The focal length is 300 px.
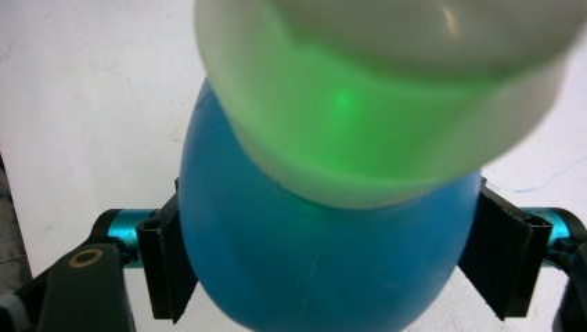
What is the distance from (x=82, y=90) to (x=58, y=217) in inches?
3.96

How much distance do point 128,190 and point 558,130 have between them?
325mm

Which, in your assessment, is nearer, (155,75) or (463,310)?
(463,310)

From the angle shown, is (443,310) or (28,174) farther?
(28,174)

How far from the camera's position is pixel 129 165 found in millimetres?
217

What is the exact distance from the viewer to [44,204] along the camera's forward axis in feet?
0.683

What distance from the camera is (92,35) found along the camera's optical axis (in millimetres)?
253

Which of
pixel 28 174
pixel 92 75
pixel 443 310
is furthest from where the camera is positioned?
pixel 92 75

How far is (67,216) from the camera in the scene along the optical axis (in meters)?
0.205

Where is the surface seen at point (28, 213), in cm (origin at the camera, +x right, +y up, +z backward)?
(-18.2, -3.3, -20.6)

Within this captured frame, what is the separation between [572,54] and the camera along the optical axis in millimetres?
254

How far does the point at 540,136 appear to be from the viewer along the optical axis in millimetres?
229

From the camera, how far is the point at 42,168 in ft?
0.709

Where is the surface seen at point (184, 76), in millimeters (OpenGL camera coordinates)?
(-87, 71, -241)

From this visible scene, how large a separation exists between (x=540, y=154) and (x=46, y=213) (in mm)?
359

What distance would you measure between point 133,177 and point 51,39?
150 mm

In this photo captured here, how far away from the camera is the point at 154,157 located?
0.220m
